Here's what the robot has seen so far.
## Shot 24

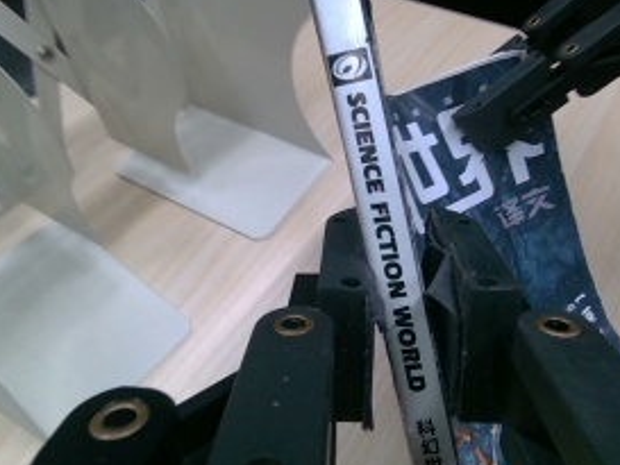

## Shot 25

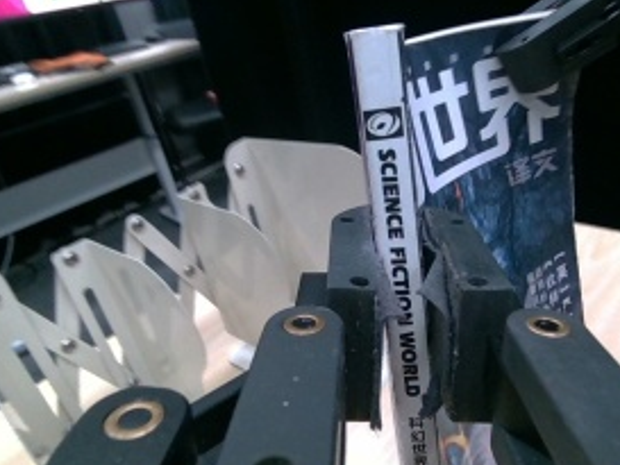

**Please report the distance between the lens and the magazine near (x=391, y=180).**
0.085 m

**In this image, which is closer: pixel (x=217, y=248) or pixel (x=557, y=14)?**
Pixel (x=557, y=14)

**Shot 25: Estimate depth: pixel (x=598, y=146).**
0.960 m

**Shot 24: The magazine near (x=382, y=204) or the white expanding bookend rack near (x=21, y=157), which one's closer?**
The magazine

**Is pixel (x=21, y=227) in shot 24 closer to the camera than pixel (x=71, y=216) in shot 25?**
Yes

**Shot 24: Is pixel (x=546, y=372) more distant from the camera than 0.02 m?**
Yes

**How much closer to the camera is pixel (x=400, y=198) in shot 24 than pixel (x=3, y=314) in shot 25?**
0.222 m

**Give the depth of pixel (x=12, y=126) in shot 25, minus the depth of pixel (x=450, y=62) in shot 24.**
1.486 m

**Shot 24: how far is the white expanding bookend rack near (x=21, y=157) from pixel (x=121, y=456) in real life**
0.266 m

